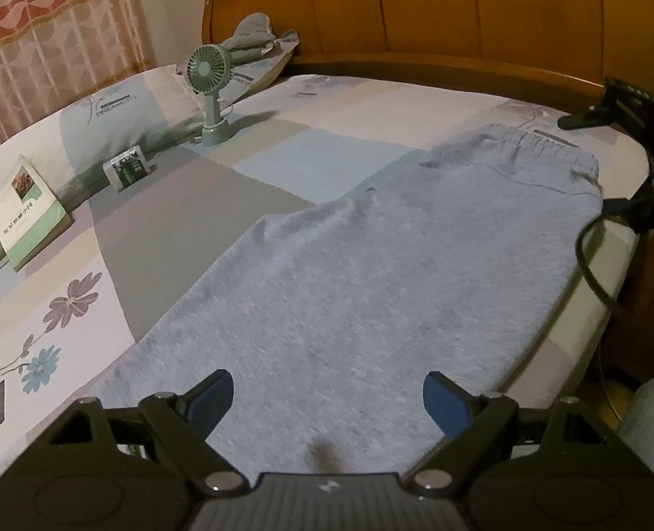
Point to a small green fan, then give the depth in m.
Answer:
[211, 80], 0.611 m

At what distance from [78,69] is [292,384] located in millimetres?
2529

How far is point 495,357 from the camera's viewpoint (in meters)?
0.205

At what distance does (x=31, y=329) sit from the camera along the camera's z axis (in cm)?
36.4

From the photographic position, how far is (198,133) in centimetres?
72.8

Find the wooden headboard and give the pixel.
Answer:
(476, 18)

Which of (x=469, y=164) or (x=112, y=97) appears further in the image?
(x=112, y=97)

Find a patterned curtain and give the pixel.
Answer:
(37,32)

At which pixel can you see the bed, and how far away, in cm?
[151,209], 51.2 cm

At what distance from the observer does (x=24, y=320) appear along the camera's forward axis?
1.258 ft

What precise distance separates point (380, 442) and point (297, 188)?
334 millimetres

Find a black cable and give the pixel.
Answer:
(580, 255)

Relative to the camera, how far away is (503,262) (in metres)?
0.264

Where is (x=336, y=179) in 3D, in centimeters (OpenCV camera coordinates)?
(1.1, -10.9, 44.2)

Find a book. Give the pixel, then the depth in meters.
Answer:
(27, 209), 0.557 meters

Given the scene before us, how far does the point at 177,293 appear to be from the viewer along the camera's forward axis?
34.1cm

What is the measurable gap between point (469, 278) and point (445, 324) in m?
0.049

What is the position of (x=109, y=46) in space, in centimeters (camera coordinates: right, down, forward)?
(-141.9, -147.9, 168.4)

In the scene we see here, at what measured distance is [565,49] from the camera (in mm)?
438

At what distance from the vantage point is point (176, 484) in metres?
0.053

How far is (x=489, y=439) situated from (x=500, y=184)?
32.5 cm

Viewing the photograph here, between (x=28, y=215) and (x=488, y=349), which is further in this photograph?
(x=28, y=215)

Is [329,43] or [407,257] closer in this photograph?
[407,257]
